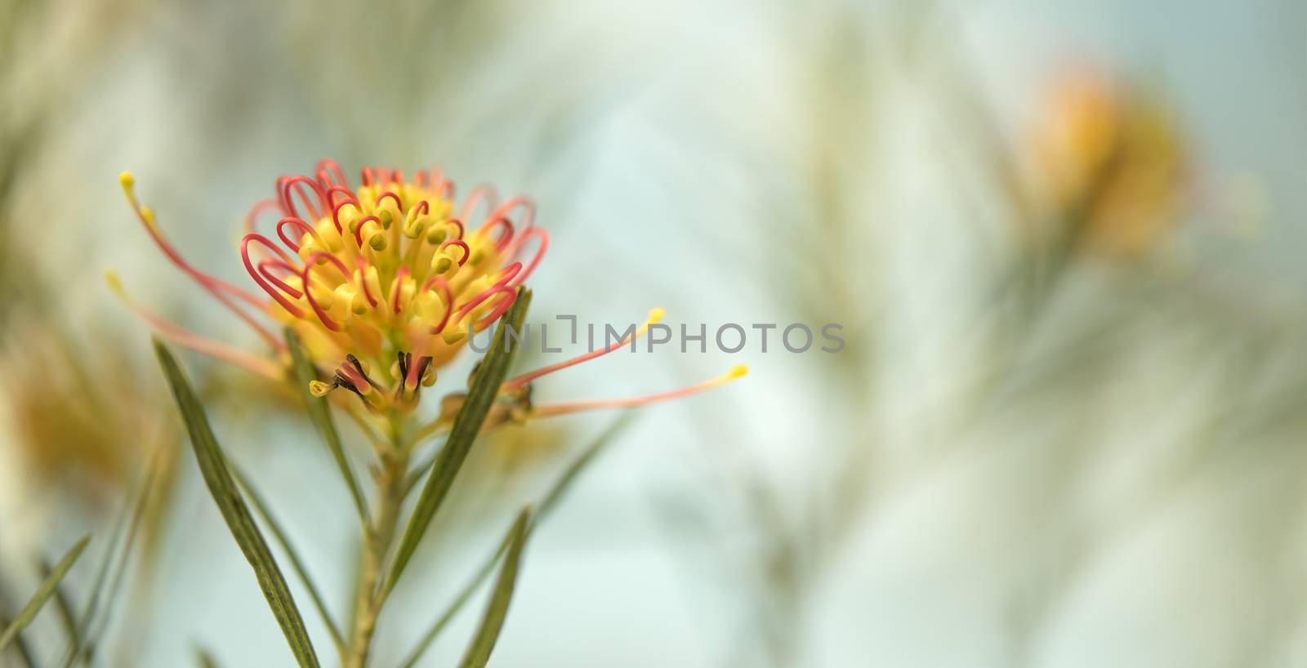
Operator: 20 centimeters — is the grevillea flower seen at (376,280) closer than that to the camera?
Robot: Yes
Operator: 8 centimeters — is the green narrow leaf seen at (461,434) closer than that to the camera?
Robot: No
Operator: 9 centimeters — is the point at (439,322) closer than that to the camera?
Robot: No
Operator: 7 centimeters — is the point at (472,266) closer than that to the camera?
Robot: No
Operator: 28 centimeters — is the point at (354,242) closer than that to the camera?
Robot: Yes
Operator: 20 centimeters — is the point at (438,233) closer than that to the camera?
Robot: Yes
